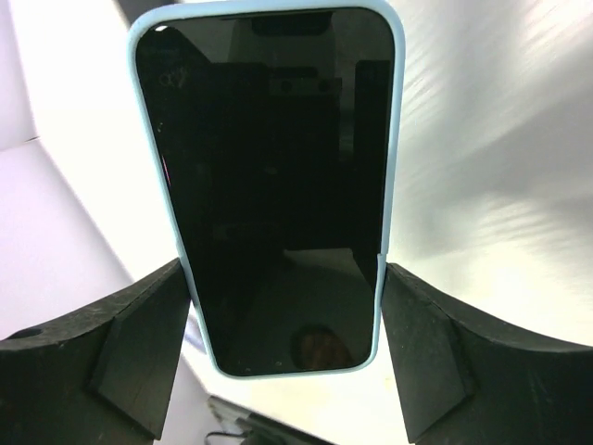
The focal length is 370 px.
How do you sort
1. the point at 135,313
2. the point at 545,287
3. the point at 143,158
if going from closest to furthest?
the point at 135,313 → the point at 545,287 → the point at 143,158

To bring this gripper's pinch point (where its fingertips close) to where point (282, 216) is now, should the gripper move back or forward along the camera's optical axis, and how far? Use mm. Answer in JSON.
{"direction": "back", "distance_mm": 28}

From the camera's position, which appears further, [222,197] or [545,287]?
[545,287]

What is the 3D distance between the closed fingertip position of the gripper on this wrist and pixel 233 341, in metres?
0.04

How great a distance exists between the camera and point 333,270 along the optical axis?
0.434 feet

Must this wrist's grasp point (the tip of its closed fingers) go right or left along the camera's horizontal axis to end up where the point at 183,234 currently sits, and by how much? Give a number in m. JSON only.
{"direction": "left", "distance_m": 0.034}

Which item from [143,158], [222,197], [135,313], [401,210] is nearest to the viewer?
[135,313]

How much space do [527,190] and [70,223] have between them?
0.93 meters

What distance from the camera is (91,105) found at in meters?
0.47

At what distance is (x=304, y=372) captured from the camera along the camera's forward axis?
15.9 cm

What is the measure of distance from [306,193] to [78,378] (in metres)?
0.08

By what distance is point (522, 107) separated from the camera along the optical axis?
126mm

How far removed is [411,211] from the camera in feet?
0.60

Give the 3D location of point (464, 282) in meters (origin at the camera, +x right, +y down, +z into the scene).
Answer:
(0.084, 0.030, 0.179)

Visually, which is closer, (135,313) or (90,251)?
(135,313)

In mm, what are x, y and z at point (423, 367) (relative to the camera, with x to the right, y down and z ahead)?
(35, 39, 98)

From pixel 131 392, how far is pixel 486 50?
0.15 m

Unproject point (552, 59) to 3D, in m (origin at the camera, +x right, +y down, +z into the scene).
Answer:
(0.082, -0.051, 0.114)

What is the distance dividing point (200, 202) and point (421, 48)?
10.4 centimetres

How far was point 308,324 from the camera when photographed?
145mm

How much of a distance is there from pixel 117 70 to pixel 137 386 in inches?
13.95

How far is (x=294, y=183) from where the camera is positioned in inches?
4.52

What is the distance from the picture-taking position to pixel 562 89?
0.381 feet

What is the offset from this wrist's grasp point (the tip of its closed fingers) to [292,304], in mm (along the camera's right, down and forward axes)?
(2, 13, -9)

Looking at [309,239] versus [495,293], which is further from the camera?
[495,293]

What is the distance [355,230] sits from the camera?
0.406 ft

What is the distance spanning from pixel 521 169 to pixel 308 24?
0.10 metres
